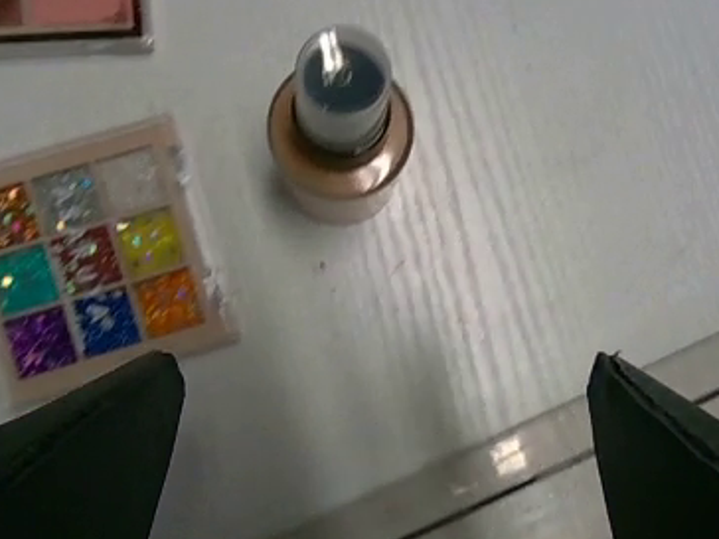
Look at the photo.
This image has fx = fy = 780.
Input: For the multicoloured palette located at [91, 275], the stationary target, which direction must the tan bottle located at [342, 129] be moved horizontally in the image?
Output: Left
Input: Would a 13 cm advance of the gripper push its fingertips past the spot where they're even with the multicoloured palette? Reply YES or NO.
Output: YES
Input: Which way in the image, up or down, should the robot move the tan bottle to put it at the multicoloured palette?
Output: Down
